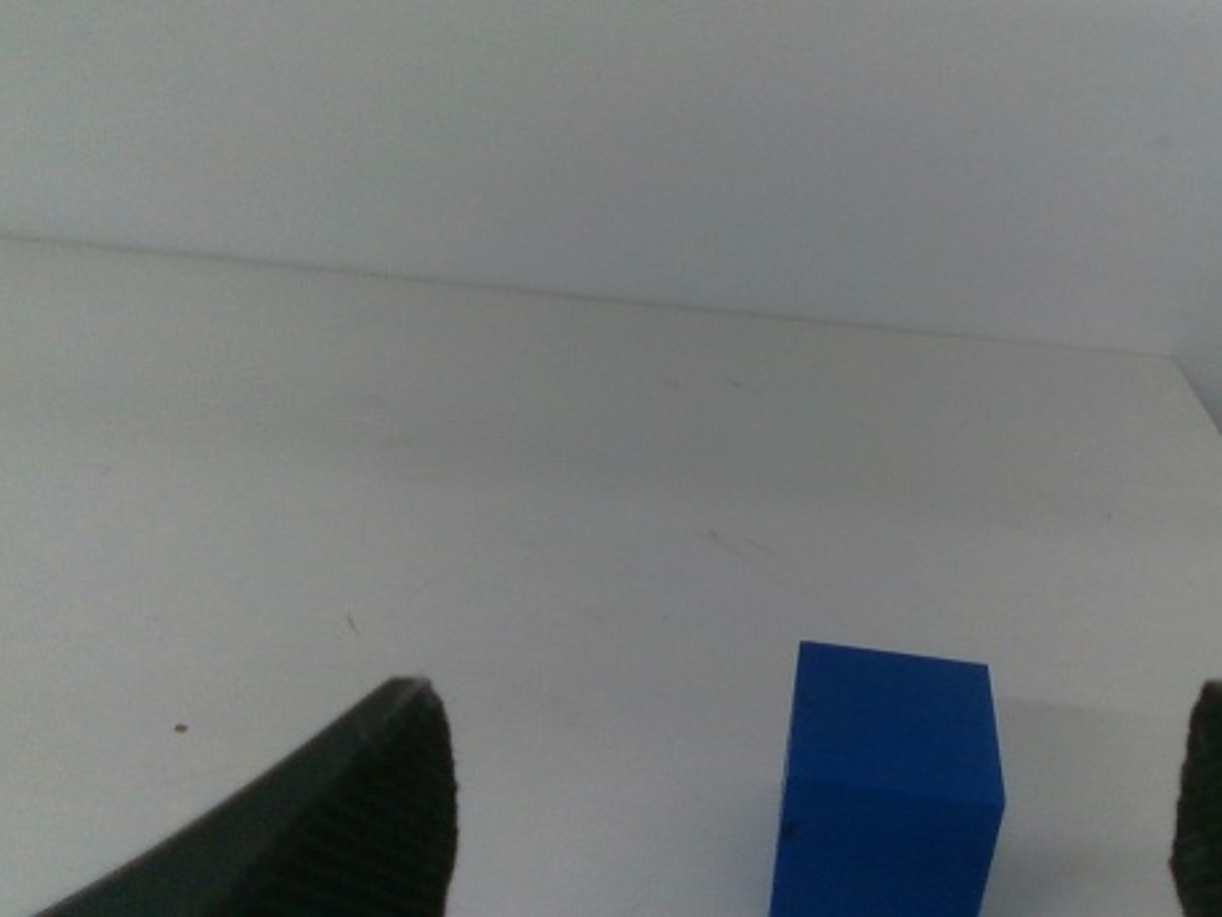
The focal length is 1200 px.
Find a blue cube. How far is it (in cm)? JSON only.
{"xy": [893, 774], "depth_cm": 26.5}
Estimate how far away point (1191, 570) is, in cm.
45.1
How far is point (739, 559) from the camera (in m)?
0.432
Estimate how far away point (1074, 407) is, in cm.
58.0
